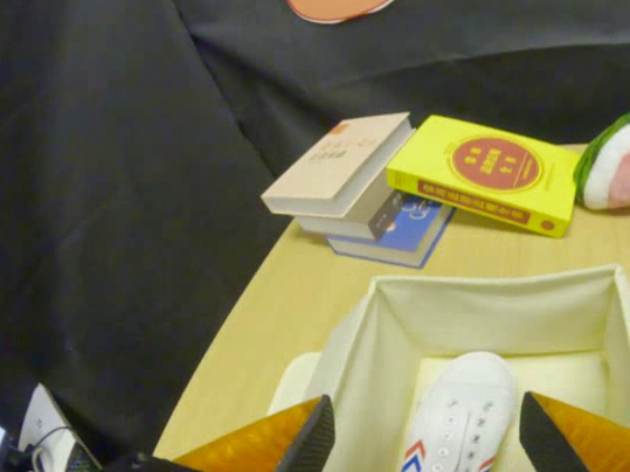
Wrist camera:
Q1. What's the camera depth reading for the surface at [389, 150]? Measure in inches. Format: JSON
A1. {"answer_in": 23.6}

Q2. Compute the depth of the surface at [146, 400] in camera coordinates. Measure in inches. Format: JSON
A2. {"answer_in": 32.3}

Q3. Answer this for the image: the surface at [265, 441] closer to the camera than the surface at [270, 169]? Format: JSON
A3. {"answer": true}

Q4. I'd like to know the distance between the surface at [355, 388] and the surface at [389, 150]. Measure in inches. Format: JSON
A4. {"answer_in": 18.1}

Q5. Say the depth of the surface at [468, 214]. Measure in inches. Format: JSON
A5. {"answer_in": 21.2}

Q6. What's the depth to the surface at [318, 115]? Measure in inches. Format: JSON
A6. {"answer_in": 34.7}

